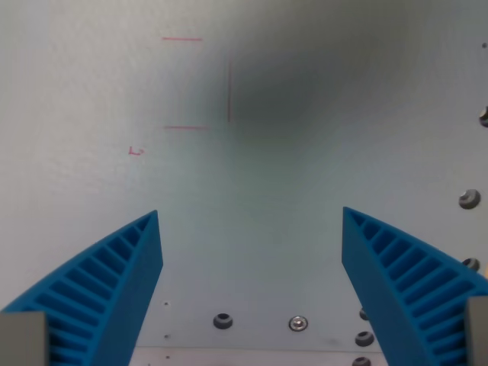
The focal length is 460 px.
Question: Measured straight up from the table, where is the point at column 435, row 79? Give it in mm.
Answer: 0 mm

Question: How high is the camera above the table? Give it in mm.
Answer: 353 mm

